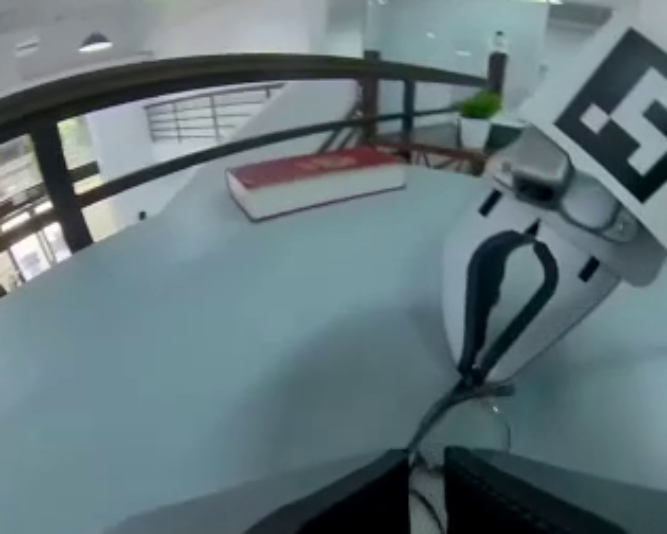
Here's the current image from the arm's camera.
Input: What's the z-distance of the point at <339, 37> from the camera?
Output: Approximately 453.1 centimeters
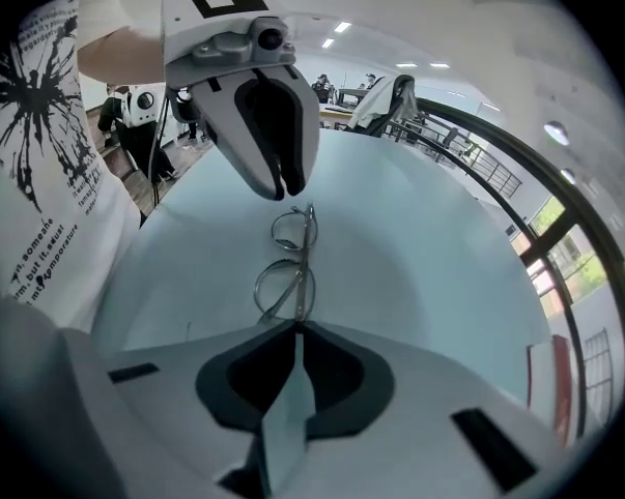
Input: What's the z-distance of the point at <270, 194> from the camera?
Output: Approximately 10.7 centimeters
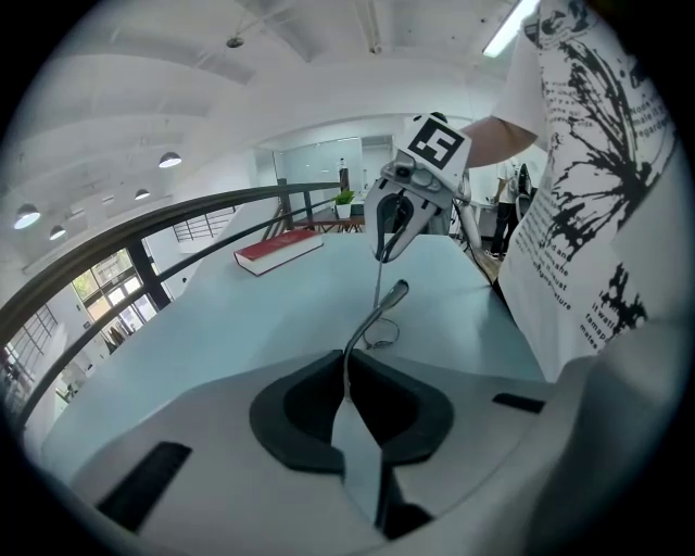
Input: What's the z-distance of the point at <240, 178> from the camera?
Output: Approximately 347.9 centimeters
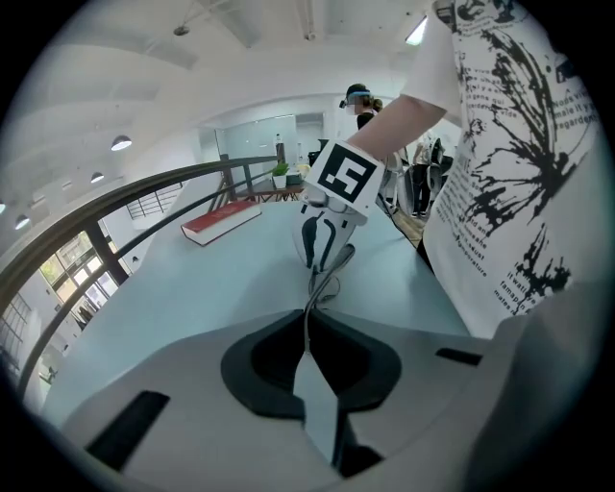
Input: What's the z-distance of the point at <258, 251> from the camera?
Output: Approximately 36.3 centimeters
